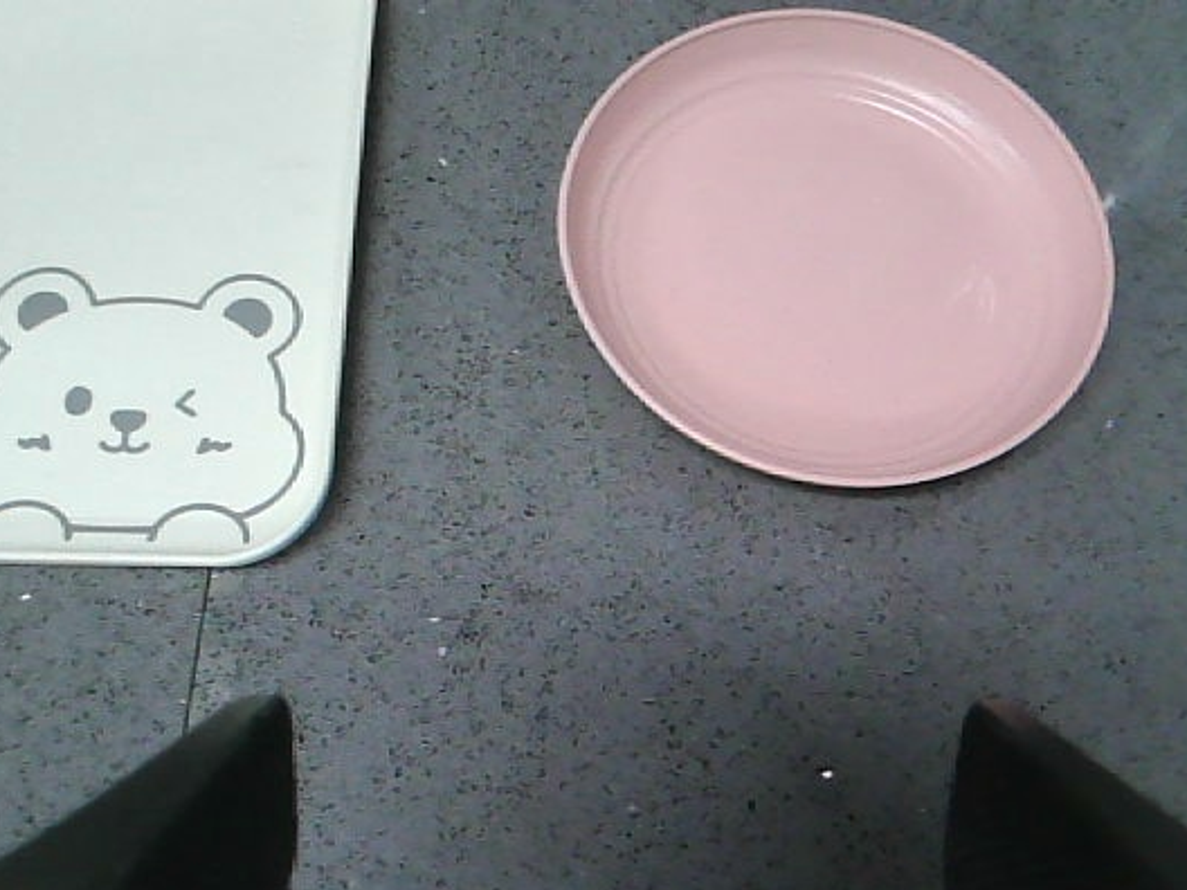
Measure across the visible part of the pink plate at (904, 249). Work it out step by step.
True span: about 19.7 cm
Edges: (560, 249), (1109, 249)
Span in the image = 1109 - 560 = 549 px
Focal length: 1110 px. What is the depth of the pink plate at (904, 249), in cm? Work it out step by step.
Distance from the camera = focal length * true span / span in the image = 1110 * 19.7 / 549 = 39.8 cm
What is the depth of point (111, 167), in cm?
41.6
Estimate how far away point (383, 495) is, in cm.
38.2
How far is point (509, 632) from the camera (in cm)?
36.8
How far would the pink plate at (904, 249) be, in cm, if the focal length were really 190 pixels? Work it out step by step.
Distance from the camera = focal length * true span / span in the image = 190 * 19.7 / 549 = 6.8 cm
